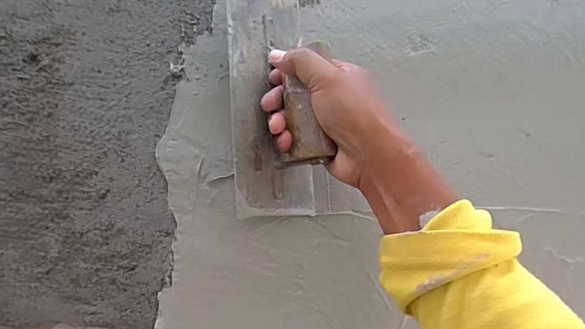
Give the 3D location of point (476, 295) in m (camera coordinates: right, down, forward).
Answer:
(0.115, 0.083, 0.262)

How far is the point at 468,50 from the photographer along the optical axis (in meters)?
0.483

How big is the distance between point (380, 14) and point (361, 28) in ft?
0.090

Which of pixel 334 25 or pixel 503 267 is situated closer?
pixel 503 267

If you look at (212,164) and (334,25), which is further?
(334,25)

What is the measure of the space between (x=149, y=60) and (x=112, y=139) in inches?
3.68

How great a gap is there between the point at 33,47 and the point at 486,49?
498 millimetres

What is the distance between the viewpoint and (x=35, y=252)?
1.279 ft

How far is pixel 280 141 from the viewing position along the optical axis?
1.214 ft

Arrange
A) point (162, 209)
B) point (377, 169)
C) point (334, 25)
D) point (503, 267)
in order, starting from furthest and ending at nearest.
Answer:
point (334, 25), point (162, 209), point (377, 169), point (503, 267)

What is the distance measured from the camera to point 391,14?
480mm

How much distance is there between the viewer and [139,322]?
39.2 centimetres

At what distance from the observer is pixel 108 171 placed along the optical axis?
0.411 meters

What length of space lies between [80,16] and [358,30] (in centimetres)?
30.5

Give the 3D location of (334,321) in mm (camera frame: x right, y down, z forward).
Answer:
(42, 160, 414)

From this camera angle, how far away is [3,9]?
42.5 centimetres

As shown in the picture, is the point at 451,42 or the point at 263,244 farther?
the point at 451,42

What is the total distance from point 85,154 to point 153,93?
9.4 centimetres

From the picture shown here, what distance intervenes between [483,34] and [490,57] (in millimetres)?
28

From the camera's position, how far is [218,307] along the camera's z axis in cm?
40.1

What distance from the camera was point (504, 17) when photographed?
19.50 inches

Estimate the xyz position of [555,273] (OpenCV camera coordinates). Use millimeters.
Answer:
(284, 119, 459)

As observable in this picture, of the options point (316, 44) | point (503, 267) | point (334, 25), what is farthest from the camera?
point (334, 25)
